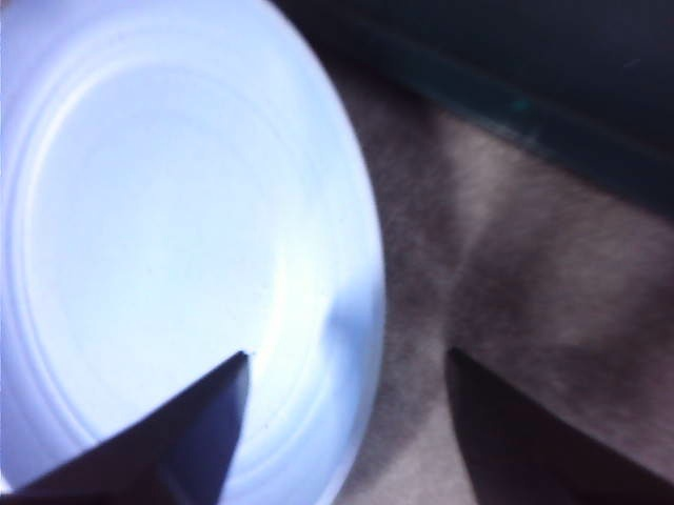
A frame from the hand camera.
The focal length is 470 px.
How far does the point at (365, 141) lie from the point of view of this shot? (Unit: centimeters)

13.7 cm

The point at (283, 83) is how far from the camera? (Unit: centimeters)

14.4 cm

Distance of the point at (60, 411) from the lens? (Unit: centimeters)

19.4 cm

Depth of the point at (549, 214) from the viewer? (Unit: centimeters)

11.7 cm

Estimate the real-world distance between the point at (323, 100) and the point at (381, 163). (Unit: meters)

0.026 m

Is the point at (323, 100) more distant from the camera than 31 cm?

no

